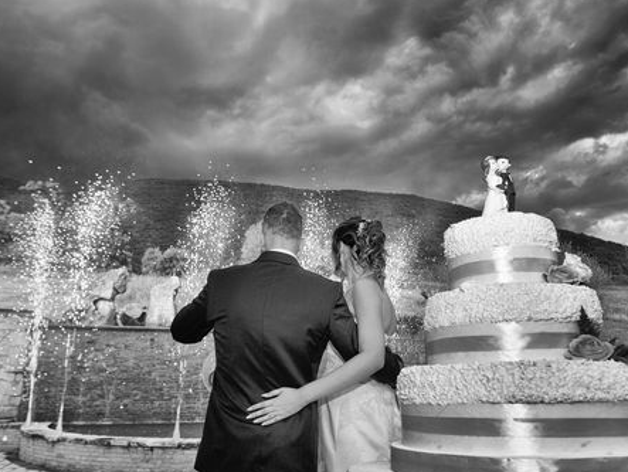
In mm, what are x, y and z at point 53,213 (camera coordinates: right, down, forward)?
(-23519, -1952, 44660)

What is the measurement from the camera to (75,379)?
48.5 feet

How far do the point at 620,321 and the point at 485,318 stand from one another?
35.7 m

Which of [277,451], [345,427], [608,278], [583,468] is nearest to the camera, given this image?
[583,468]

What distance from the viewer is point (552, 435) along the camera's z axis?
1218 mm

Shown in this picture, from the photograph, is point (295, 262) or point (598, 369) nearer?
point (598, 369)

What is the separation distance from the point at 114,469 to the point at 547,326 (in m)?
9.57

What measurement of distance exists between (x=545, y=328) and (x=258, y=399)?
1.40 meters

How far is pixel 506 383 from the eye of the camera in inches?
50.7

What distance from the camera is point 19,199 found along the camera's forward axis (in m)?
42.8

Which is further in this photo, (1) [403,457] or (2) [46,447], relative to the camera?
(2) [46,447]

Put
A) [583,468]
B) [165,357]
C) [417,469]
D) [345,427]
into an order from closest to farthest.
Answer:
[583,468]
[417,469]
[345,427]
[165,357]

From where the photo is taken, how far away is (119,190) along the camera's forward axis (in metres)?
57.7

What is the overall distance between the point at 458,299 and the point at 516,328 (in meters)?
0.21

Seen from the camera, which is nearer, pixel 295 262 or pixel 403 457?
pixel 403 457

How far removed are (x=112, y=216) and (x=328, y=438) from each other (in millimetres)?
48283

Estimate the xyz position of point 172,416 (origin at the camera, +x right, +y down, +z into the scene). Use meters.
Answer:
(-4.68, 5.98, 15.79)

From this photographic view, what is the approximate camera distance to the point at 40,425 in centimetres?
1090

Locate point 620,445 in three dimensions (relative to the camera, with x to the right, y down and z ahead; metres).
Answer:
(0.82, 0.56, 1.23)

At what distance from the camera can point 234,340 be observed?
2.41 metres

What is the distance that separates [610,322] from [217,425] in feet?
116

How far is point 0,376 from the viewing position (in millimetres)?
12346

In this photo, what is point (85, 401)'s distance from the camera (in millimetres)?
14933
